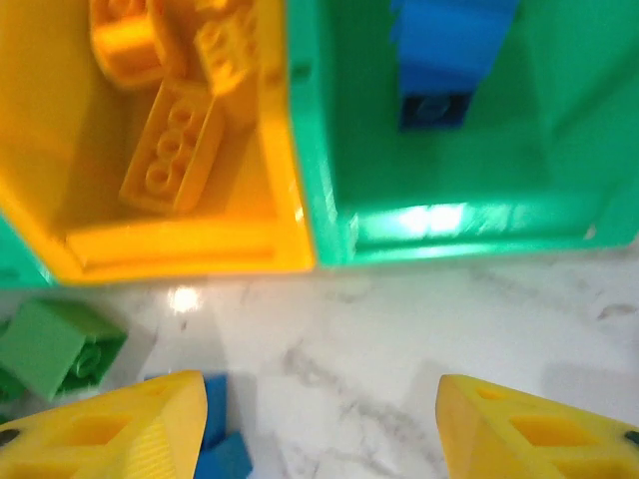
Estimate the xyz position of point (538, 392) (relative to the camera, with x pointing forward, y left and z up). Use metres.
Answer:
(0.169, -0.095, -0.065)

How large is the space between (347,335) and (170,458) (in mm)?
120

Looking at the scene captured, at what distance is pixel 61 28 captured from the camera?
0.173m

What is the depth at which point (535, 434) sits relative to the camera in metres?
0.071

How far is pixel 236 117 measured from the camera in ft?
0.656

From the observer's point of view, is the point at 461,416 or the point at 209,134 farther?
the point at 209,134

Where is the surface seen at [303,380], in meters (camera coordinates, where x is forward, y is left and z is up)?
(0.186, 0.008, -0.065)

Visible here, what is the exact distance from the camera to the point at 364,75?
0.207m

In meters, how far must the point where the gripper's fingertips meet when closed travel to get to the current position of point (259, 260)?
0.079

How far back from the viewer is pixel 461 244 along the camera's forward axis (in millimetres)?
151

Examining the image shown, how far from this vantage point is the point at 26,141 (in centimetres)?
15.4

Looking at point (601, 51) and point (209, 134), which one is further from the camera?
point (209, 134)

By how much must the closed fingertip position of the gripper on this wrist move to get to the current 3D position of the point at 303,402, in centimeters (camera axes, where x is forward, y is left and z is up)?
(9.1, 0.8, -3.9)

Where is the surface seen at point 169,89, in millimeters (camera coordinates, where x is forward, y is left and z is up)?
(196, 75, 77)

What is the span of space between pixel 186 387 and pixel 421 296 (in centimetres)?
12.8

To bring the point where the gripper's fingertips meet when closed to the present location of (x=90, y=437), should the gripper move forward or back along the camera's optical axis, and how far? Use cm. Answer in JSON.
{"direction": "back", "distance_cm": 2.3}

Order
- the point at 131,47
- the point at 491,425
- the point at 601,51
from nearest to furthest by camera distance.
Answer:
the point at 491,425 < the point at 601,51 < the point at 131,47

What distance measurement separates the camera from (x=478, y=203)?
0.141 m

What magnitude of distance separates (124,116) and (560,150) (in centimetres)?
21.6

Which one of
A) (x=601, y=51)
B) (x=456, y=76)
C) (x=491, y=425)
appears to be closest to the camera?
(x=491, y=425)

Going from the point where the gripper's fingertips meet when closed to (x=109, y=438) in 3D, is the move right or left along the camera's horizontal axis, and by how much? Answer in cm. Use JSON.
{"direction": "left", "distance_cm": 3.9}

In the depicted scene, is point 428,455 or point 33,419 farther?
point 428,455

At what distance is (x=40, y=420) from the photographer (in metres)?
0.066

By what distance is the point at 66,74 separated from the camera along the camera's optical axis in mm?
174

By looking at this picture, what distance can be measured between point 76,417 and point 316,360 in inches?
5.00

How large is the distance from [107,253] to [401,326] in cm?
13.5

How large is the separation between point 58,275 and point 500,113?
0.729 ft
